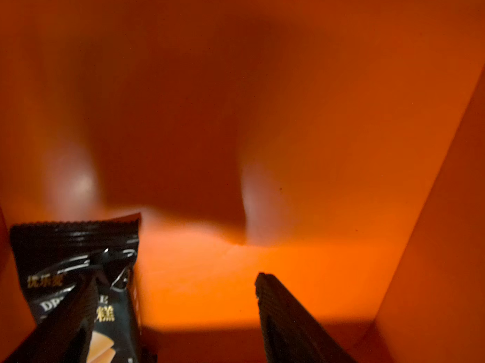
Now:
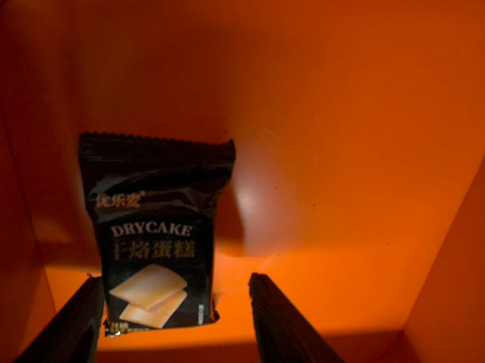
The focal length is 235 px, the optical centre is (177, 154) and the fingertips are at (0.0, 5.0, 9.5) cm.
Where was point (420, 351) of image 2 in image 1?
[389, 342]
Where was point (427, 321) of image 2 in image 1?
[397, 313]
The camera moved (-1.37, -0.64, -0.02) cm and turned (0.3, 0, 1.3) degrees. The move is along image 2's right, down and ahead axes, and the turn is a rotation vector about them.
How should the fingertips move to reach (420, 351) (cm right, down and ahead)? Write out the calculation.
Match in image 1: (389, 342)
Lens distortion: small
Without the rotation = (389, 342) rotated by (-0.3, 0, -1.3) degrees = (394, 339)
Parallax in x = 394 − 420 = -26 px
Pixels from centre = 394 − 177 = 217 px
Depth = (focal length × move right − pixels from centre × move ahead) / parallax = (235 × (-1.37) − 217 × (-0.02)) / (-26) = (-321.95 − (-4.34)) / (-26) = -317.61 / (-26) = 12.2 cm
Right of the camera ≈ 12.7 cm
Down from the camera ≈ 9.6 cm
Offset = (right, down, depth) − fingertips = (12.7, 9.6, 12.2) − (0.0, 5.0, 9.5) = (12.7, 4.6, 2.7) cm
Between the fingers? no
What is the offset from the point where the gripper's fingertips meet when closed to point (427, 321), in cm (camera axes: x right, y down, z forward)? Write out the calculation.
Match in image 1: (397, 313)
Lens distortion: small
Without the rotation = (397, 313) rotated by (-0.3, 0, -1.3) degrees = (401, 310)
Parallax in x = 401 − 427 = -26 px
Pixels from centre = 401 − 177 = 224 px
Depth = (focal length × move right − pixels from centre × move ahead) / parallax = (235 × (-1.37) − 224 × (-0.02)) / (-26) = (-321.95 − (-4.48)) / (-26) = -317.47 / (-26) = 12.2 cm
Right of the camera ≈ 13.0 cm
Down from the camera ≈ 8.2 cm
Offset = (right, down, depth) − fingertips = (13.0, 8.2, 12.2) − (0.0, 5.0, 9.5) = (13.0, 3.2, 2.7) cm
Between the fingers? no
